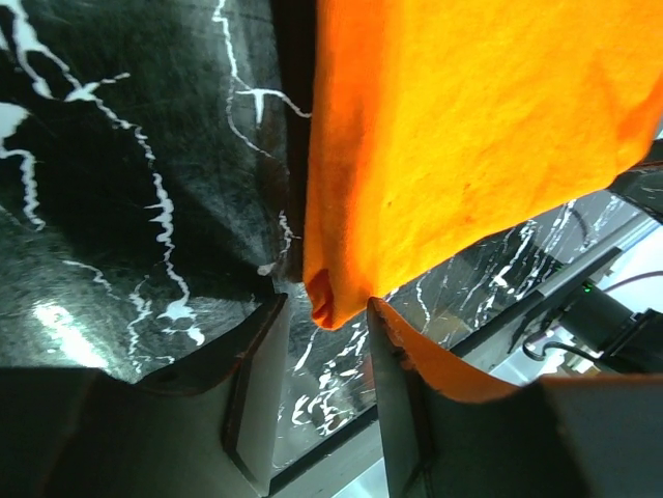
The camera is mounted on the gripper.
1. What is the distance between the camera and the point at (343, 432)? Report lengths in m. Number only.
0.323
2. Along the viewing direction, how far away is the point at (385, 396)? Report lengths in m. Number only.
0.106
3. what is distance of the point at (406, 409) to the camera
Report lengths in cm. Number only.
7.7
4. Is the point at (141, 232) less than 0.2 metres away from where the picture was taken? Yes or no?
Yes
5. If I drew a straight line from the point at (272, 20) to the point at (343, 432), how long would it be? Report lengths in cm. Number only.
30.6
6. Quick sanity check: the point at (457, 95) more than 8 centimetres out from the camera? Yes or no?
Yes
